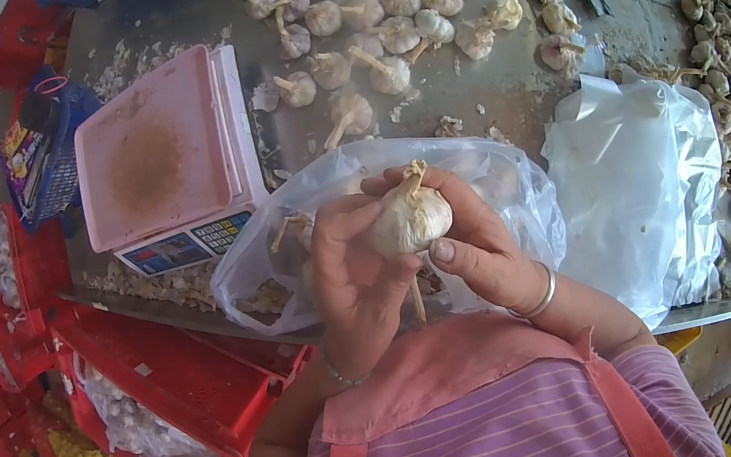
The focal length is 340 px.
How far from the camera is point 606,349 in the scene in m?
0.24

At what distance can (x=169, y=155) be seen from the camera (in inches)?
15.75

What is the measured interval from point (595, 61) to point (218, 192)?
589 mm

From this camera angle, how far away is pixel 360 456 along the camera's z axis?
0.630ft

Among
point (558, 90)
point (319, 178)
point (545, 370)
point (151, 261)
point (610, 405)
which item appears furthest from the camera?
point (151, 261)

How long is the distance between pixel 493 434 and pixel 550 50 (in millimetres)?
472

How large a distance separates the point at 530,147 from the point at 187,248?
54.8 centimetres

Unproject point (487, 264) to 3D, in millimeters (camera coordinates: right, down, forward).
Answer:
(77, 23, 202)

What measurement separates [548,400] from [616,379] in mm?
60

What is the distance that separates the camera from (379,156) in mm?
376

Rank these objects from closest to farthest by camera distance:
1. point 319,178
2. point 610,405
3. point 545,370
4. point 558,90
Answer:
point 610,405 → point 545,370 → point 319,178 → point 558,90

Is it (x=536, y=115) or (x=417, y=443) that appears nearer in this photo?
(x=417, y=443)

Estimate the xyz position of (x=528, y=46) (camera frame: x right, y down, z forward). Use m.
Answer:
(0.245, -0.276, 0.410)

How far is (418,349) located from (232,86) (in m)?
0.41

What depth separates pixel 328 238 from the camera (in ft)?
0.68

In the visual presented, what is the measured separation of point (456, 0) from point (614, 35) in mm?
287

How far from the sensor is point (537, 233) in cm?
36.1

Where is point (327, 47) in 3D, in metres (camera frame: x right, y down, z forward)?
(-0.058, -0.281, 0.466)

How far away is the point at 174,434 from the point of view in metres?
0.50

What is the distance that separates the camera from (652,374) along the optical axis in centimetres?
18.0

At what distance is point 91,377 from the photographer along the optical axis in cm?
60.3

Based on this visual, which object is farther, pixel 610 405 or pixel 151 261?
pixel 151 261
